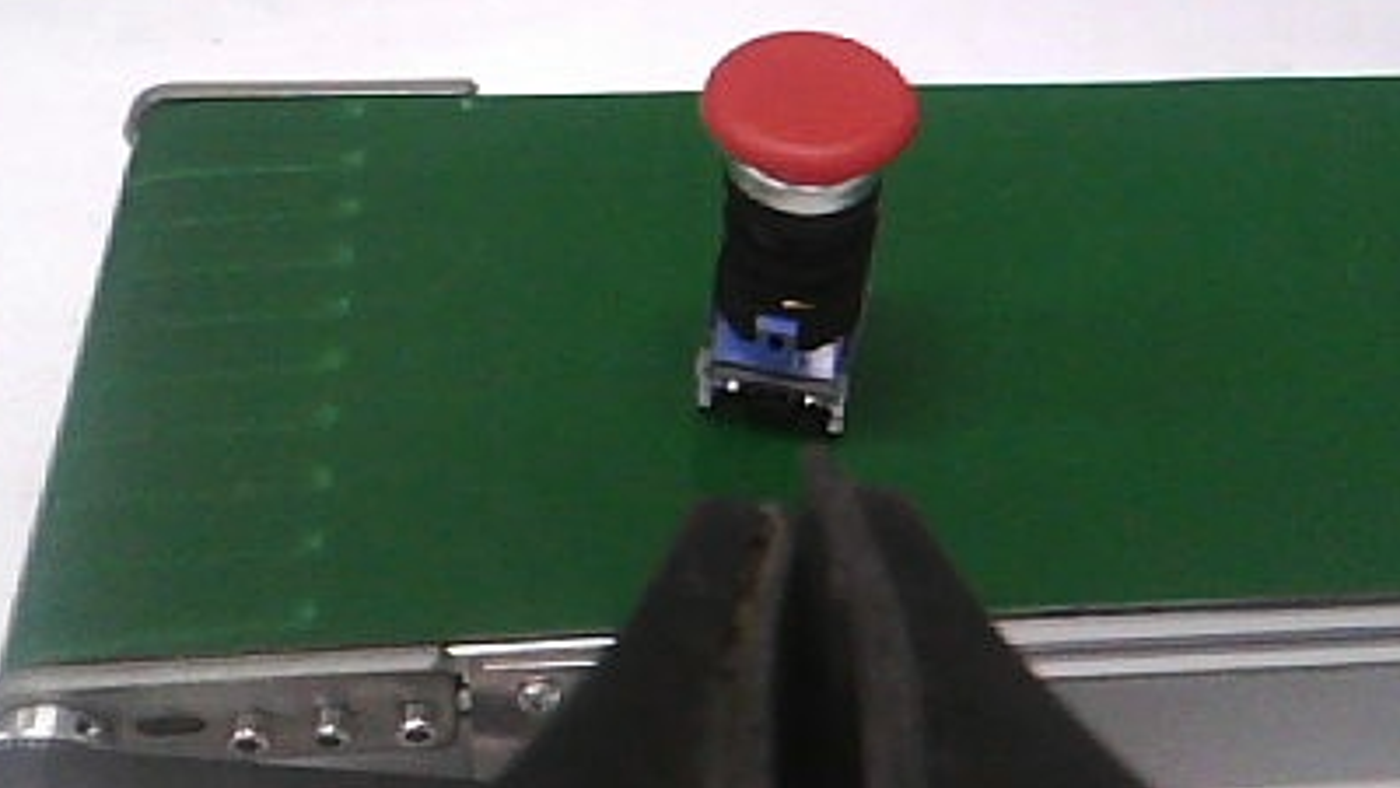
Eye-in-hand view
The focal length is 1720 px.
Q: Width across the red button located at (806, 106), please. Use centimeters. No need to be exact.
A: Roughly 4 cm.
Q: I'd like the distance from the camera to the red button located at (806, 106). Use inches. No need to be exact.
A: Roughly 12 in.
